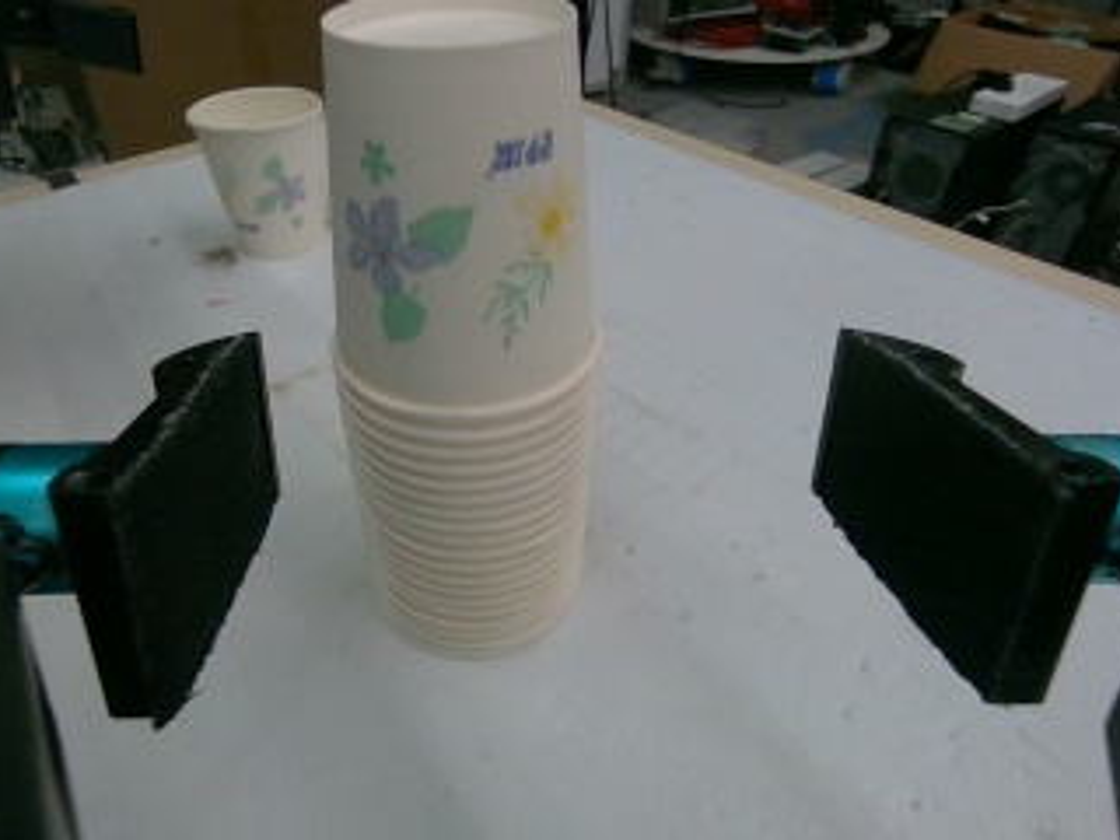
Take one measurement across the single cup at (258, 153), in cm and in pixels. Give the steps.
Physical size ≈ 9.9 cm
Endpoints: (253, 88), (266, 255)
Apparent size = √((266 − 253)² + (255 − 88)²) = 168 px
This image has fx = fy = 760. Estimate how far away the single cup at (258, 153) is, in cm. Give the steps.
Depth = focal length × physical size / apparent size = 760 × 9.9 / 168 = 44.8 cm
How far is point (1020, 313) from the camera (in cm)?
38.5
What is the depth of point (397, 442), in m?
0.190
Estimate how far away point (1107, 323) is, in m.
0.378
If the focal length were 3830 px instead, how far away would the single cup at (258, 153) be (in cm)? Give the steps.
Depth = focal length × physical size / apparent size = 3830 × 9.9 / 168 = 225.7 cm
